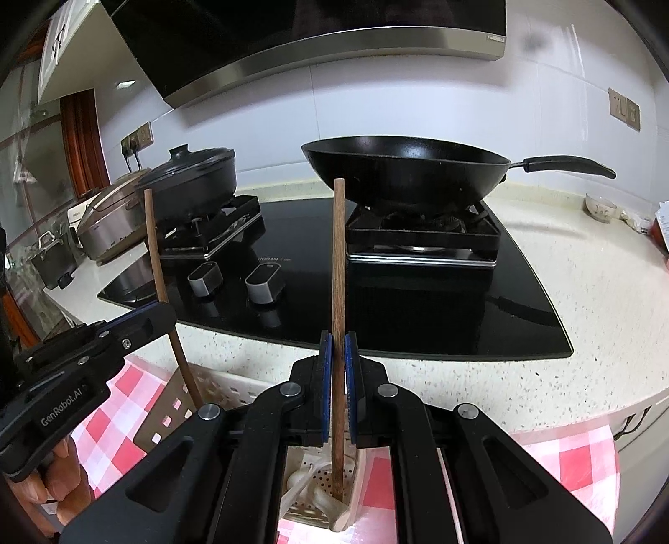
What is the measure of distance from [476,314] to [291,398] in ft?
0.762

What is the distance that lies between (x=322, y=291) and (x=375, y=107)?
507 mm

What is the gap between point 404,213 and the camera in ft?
1.049

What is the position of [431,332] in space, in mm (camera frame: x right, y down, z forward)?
(92, 54, 233)

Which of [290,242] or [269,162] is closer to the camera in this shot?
[290,242]

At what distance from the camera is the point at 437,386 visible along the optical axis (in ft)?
0.617

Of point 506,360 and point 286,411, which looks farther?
point 506,360

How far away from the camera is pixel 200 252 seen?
43.1cm

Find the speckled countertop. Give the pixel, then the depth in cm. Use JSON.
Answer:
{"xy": [544, 377], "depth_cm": 16.4}

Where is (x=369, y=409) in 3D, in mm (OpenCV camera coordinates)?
(11, 43, 76)

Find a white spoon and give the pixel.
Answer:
(330,504)

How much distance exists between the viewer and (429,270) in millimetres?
316

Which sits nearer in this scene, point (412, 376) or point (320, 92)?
point (412, 376)

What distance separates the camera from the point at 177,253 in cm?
45.3

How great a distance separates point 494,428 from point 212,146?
91.0cm

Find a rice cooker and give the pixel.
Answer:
(109, 222)

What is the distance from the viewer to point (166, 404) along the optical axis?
14.8cm

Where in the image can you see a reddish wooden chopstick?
(338, 260)

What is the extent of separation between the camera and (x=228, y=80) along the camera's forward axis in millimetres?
482

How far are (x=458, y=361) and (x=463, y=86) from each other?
2.032 ft

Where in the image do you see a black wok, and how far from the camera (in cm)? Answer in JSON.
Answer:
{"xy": [410, 168], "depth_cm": 22.4}

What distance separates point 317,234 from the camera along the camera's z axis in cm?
44.6
